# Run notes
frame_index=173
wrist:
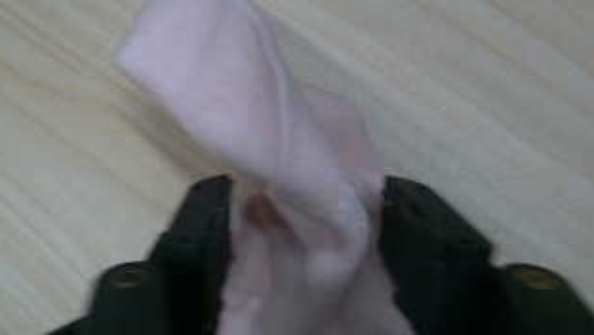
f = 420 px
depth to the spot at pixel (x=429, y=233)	7.4 centimetres.
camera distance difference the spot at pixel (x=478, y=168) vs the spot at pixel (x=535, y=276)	5.8 centimetres.
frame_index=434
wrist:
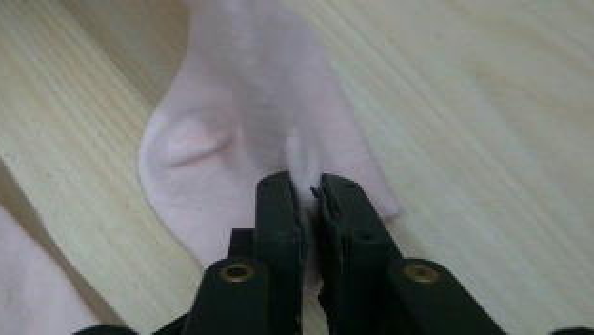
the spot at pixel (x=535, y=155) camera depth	13.2 centimetres.
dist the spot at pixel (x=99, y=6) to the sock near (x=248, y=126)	7.3 centimetres.
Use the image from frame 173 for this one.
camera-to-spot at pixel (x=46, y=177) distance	12.9 centimetres.
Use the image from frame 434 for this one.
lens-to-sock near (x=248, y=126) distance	10.5 centimetres.
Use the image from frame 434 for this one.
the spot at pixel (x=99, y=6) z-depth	13.3 centimetres.
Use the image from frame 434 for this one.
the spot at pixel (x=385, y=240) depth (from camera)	7.4 centimetres.
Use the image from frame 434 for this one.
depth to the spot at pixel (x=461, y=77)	13.6 centimetres.
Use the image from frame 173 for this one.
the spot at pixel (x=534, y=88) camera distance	13.1 centimetres.
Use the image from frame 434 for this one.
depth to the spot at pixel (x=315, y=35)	13.5 centimetres.
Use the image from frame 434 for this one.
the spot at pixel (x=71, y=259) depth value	11.3 centimetres.
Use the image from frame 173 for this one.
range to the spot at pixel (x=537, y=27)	13.4 centimetres.
